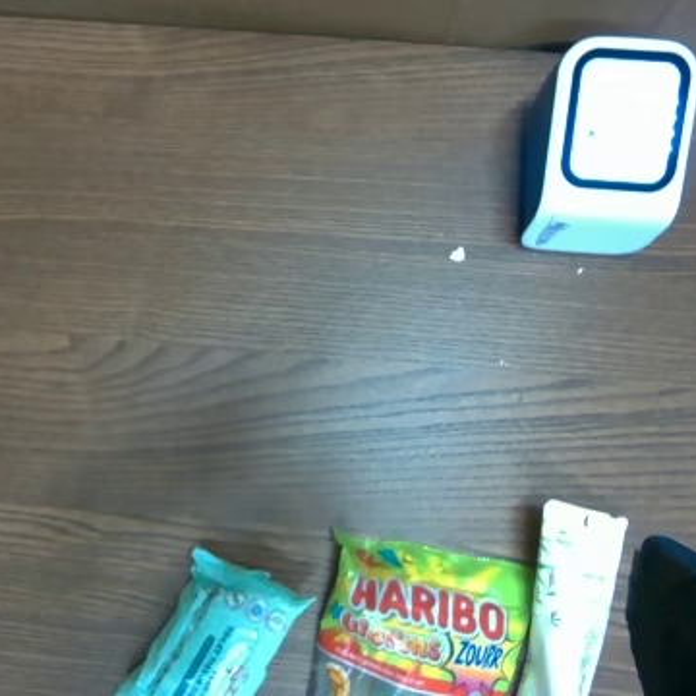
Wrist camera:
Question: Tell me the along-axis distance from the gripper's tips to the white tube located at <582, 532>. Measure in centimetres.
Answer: 23.8 centimetres.

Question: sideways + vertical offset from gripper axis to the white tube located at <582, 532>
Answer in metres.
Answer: Right 0.188 metres, down 0.210 metres.

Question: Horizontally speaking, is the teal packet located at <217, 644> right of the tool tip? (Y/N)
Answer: N.

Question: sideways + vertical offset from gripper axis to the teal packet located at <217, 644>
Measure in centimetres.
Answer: Left 4.5 centimetres, down 26.5 centimetres.

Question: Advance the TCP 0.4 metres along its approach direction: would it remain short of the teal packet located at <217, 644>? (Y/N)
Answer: N.

